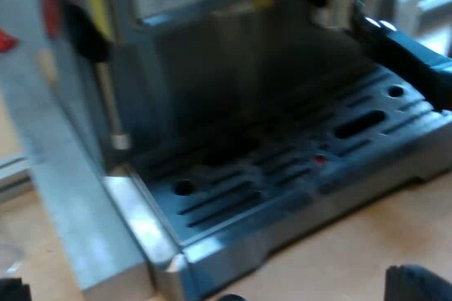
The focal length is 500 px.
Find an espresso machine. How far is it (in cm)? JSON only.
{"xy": [200, 126], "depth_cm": 46.1}
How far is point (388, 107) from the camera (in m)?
0.456
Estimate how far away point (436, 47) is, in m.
0.604
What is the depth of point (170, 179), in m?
0.422
